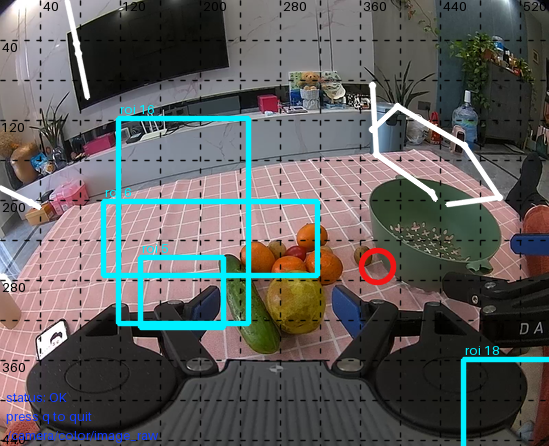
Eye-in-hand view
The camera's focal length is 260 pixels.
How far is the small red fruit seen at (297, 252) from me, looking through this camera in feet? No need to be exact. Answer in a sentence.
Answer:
The camera sees the small red fruit seen at (297, 252) at a depth of 1 foot.
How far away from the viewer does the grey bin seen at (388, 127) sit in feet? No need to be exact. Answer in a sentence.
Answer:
The grey bin seen at (388, 127) lies at roughly 5 feet from the camera.
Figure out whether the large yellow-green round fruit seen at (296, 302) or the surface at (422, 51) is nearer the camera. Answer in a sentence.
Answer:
Of the large yellow-green round fruit seen at (296, 302) and the surface at (422, 51), the one nearer the lens is the large yellow-green round fruit seen at (296, 302).
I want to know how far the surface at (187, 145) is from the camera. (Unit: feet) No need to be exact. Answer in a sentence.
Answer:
Judging by eye, the surface at (187, 145) is 5 feet from the camera.
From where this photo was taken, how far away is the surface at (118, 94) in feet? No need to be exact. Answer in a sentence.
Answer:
Looking through the camera, the surface at (118, 94) is about 5 feet away.
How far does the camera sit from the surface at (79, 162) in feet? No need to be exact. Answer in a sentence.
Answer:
The estimated depth of the surface at (79, 162) from the camera is 5 feet.
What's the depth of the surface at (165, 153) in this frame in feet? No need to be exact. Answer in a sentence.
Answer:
The camera is separated from the surface at (165, 153) by 5 feet.
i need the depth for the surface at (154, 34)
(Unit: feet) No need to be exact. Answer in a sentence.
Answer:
The camera is separated from the surface at (154, 34) by 4 feet.
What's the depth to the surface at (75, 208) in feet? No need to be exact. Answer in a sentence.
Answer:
The surface at (75, 208) sits 2 feet from the camera.
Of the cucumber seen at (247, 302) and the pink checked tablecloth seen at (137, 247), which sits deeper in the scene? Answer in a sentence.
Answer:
Of the cucumber seen at (247, 302) and the pink checked tablecloth seen at (137, 247), the one with the larger depth is the pink checked tablecloth.
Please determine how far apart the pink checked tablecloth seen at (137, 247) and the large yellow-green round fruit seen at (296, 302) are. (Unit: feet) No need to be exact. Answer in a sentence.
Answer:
The estimated distance from the large yellow-green round fruit seen at (296, 302) to the pink checked tablecloth seen at (137, 247) is 1 foot.
